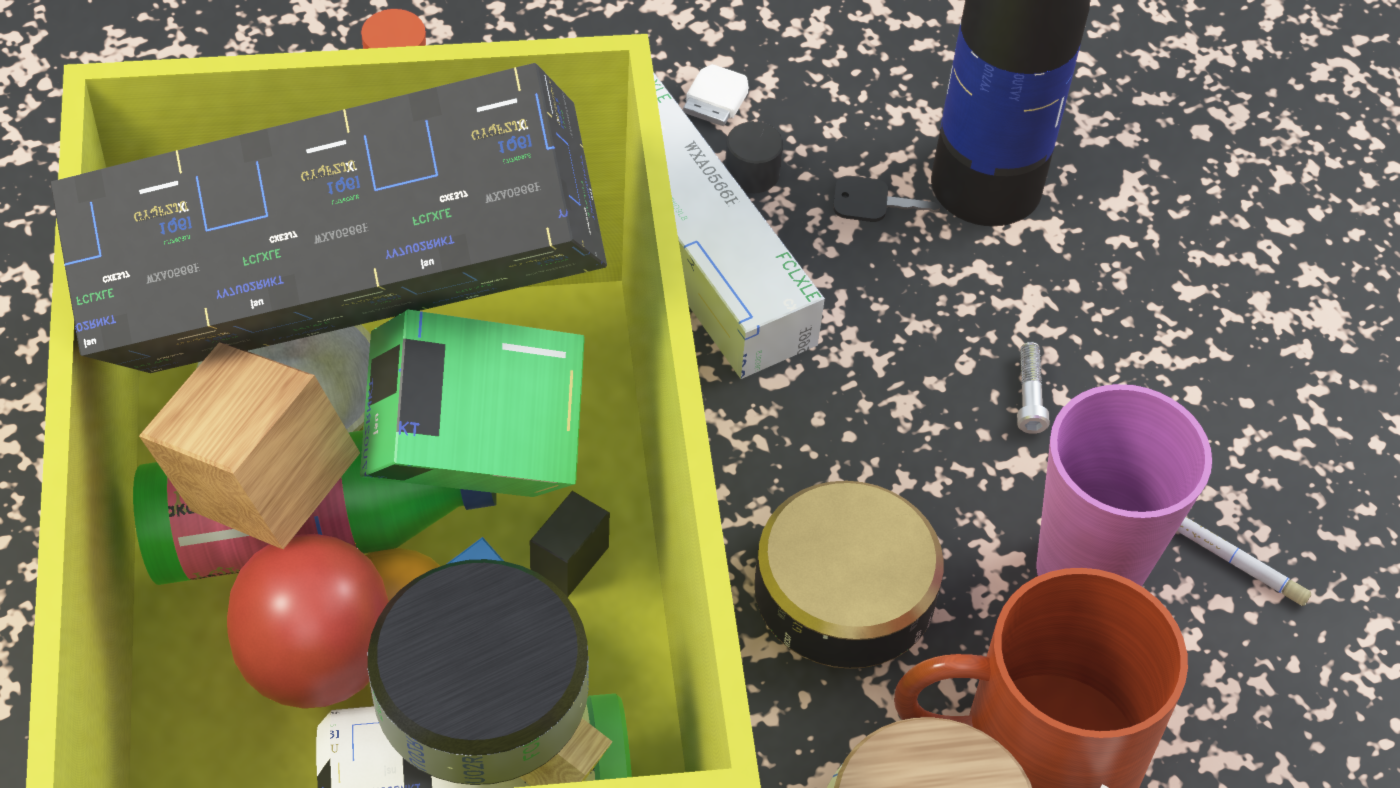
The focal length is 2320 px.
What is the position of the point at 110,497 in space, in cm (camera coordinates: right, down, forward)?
(-25.7, 4.5, 101.1)

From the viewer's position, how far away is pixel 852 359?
45.88 inches

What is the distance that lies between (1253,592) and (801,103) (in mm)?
368

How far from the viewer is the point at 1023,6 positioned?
1101 mm

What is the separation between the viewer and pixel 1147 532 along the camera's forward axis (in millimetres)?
1009

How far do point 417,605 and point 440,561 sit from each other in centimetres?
17.9

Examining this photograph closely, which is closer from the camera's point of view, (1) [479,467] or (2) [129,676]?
(1) [479,467]

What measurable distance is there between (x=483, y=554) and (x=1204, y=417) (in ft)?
1.275

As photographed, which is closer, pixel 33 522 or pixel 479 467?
pixel 479 467

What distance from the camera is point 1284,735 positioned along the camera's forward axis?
1051 mm

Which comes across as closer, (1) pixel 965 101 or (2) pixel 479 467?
(2) pixel 479 467

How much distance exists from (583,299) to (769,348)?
3.99 inches

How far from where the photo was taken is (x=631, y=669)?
1052mm

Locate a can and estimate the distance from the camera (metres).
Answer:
(848, 574), 1.049 metres

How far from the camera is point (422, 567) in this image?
101.4cm

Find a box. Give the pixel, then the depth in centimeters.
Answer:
[472, 405], 96.1 centimeters

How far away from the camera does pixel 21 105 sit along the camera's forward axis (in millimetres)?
1239

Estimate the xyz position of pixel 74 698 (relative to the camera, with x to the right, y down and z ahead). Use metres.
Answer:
(-0.238, 0.116, 0.881)

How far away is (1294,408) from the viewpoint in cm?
116.0
